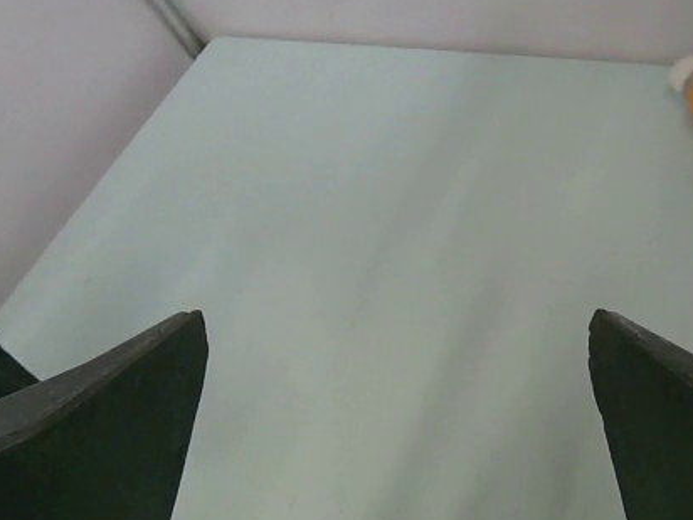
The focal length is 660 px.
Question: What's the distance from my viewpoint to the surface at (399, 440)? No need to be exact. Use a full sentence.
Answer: The picture puts the surface at (399, 440) at a depth of 480 mm.

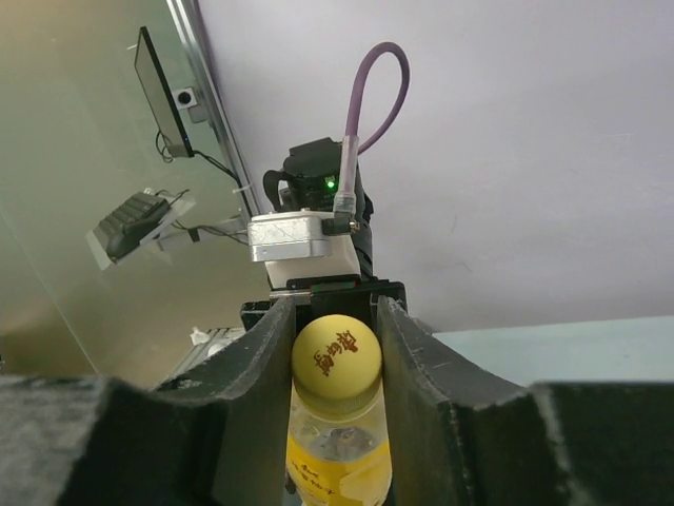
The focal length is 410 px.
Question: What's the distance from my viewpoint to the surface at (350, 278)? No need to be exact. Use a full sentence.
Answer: The picture puts the surface at (350, 278) at a depth of 272 mm.

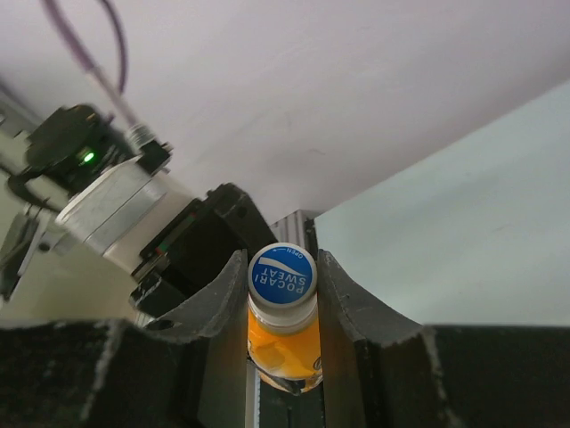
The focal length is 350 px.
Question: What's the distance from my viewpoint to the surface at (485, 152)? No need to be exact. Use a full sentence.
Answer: The picture puts the surface at (485, 152) at a depth of 647 mm.

